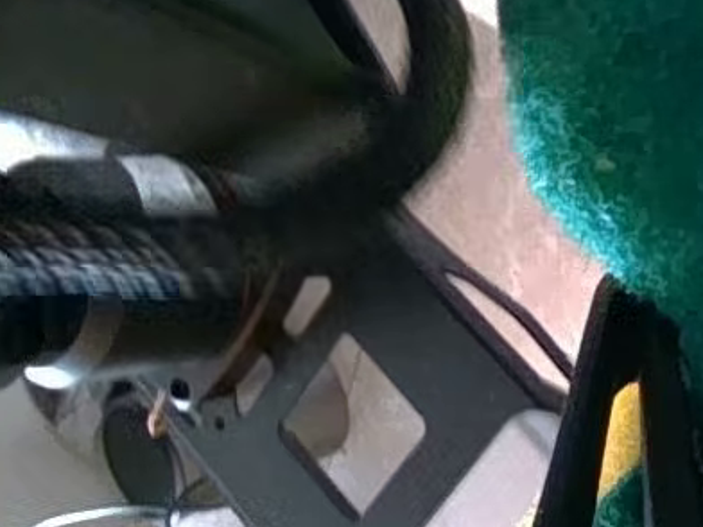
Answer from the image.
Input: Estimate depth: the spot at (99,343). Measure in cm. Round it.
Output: 44 centimetres
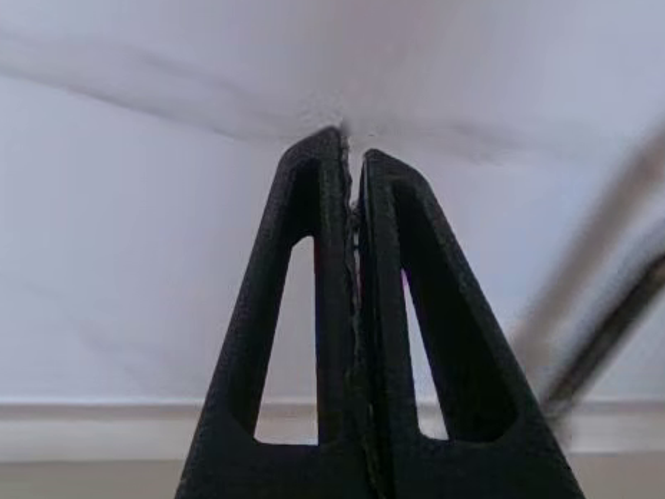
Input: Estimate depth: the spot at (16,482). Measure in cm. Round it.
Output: 55 centimetres
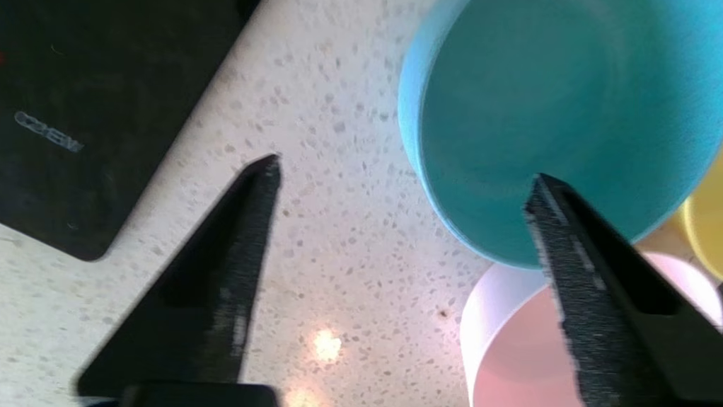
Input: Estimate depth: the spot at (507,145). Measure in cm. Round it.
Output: 19 centimetres
